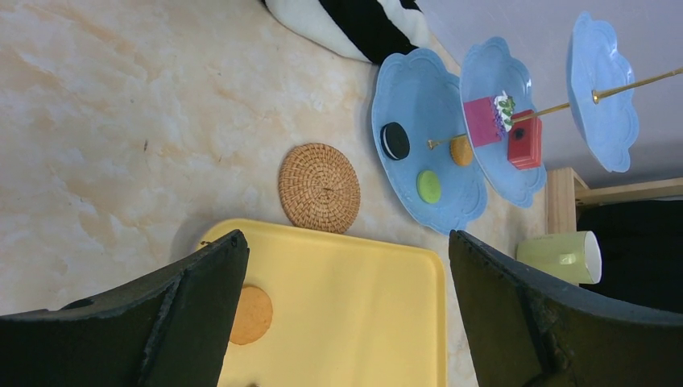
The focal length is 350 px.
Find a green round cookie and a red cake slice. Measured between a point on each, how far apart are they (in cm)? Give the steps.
Green round cookie: at (428, 186), depth: about 46.0 cm
Red cake slice: at (525, 139), depth: about 41.6 cm
Gap in the image plane: about 12.1 cm
Depth gap = 46.0 - 41.6 = 4.4 cm
Straight-line distance = sqrt(gap in the image plane^2 + depth gap^2) = sqrt(12.1^2 + 4.4^2) = 12.9 cm
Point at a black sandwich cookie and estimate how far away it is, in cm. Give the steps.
Pixel: (395, 141)
Edges: (388, 123), (400, 159)
Apparent size = sqrt((400 - 388)^2 + (159 - 123)^2) = 38 px
Physical size: about 4.6 cm
Depth = focal length * physical size / apparent size = 350 * 4.6 / 38 = 42.4 cm
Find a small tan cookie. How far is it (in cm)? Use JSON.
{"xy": [460, 151], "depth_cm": 50.9}
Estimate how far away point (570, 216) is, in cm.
71.4
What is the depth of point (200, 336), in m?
0.10
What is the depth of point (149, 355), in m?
0.08
